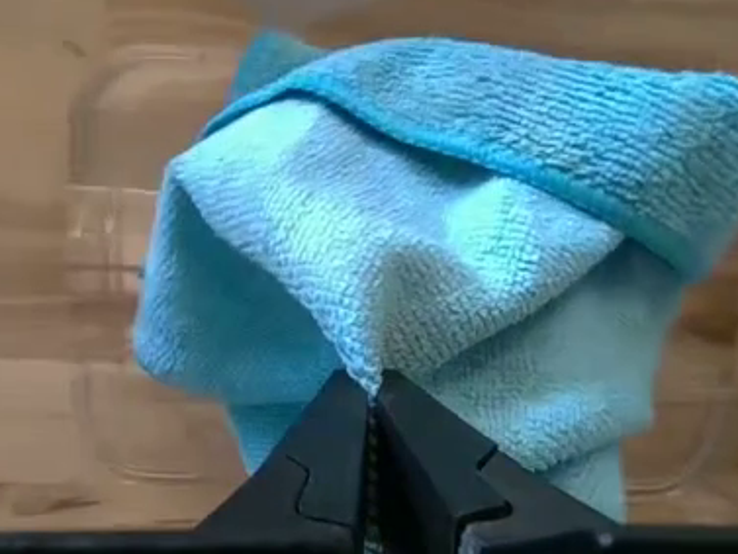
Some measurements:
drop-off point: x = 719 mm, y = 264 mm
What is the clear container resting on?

The clear container is on a wooden surface.

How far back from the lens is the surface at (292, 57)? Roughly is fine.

198 millimetres

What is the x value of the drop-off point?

The x value of the drop-off point is 719 mm.

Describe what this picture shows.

A black gripper is pinching a light blue cloth above a clear plastic container on a wooden surface.

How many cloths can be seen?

There is one cloth.

